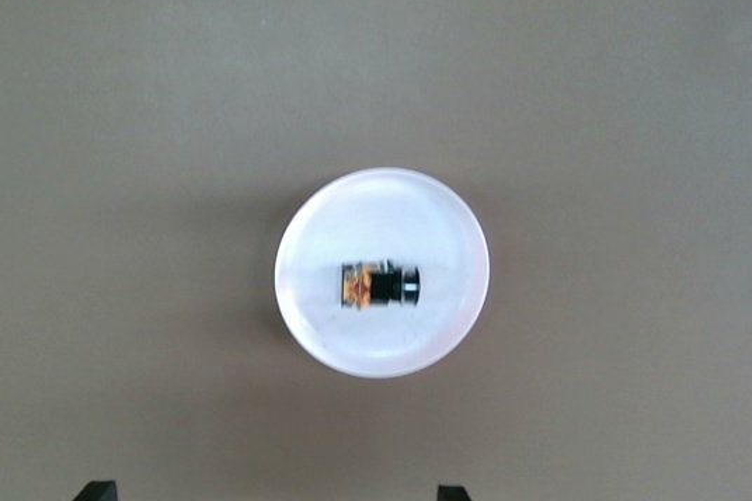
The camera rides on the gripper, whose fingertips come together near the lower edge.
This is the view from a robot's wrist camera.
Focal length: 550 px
In the robot's wrist image, does the tool tip move up or down to aim at the white plate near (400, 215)?

Up.

How far to go forward till I'm level with the white plate? (Unit: centimetres) Round it. Write numbers in words.

Thirty-two centimetres.

In order to align with the white plate, should the arm translate left or right?

Right.

